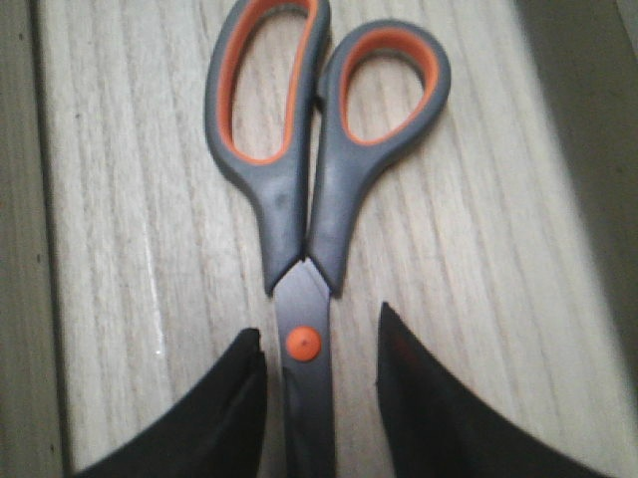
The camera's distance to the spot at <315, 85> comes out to 164 mm.
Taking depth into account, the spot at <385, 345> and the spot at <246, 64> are 109 mm apart.
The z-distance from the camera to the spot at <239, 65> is 167 mm.
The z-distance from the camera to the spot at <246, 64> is 167 mm.
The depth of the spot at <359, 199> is 154 mm.
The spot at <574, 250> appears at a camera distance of 165 mm.
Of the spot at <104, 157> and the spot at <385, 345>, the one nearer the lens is the spot at <385, 345>.
